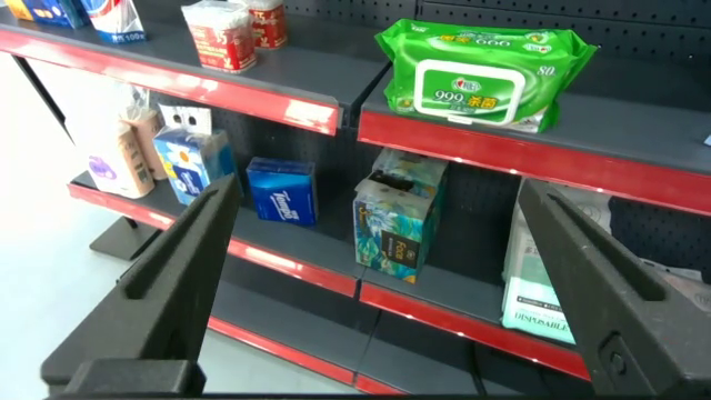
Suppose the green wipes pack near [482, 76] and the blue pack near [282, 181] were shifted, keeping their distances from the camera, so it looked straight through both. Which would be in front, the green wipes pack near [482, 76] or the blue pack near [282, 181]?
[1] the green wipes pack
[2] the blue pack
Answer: 1
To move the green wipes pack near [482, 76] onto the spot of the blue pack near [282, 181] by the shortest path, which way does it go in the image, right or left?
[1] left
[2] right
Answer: 1
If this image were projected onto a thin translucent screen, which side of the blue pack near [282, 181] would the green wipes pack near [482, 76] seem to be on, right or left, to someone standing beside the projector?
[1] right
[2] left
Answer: 1
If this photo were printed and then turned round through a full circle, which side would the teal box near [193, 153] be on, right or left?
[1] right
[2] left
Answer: 2
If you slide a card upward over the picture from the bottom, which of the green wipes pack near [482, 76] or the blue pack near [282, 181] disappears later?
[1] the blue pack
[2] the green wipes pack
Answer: 2
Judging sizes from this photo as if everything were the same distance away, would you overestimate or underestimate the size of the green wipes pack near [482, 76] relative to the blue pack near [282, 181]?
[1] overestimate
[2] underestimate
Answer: 1
